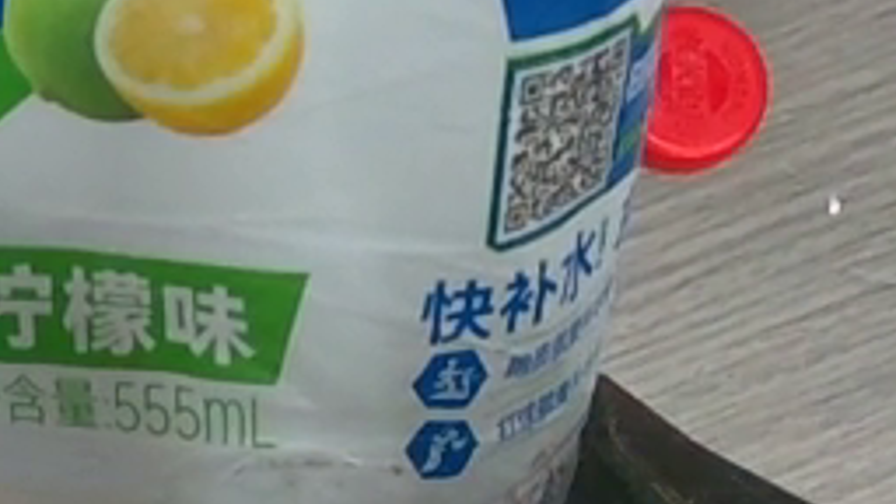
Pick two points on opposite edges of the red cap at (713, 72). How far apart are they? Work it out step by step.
Physical size ≈ 3.0 cm
Edges: (700, 169), (721, 16)
Size in pixels = √((721 − 700)² + (169 − 16)²) = 154 px
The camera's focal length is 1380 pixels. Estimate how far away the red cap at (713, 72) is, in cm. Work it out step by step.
Distance from the camera = focal length × physical size / size in pixels = 1380 × 3.0 / 154 = 26.9 cm
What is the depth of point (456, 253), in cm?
8.2
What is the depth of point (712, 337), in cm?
26.6
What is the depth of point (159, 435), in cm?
8.8
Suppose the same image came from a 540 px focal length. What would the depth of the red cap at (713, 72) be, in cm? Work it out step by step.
Distance from the camera = focal length × physical size / size in pixels = 540 × 3.0 / 154 = 10.5 cm
